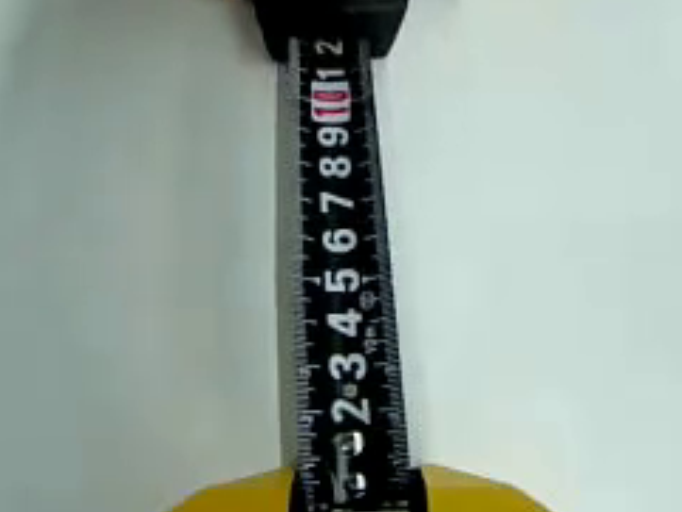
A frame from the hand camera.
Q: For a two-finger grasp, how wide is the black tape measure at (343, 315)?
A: 2.1 centimetres.
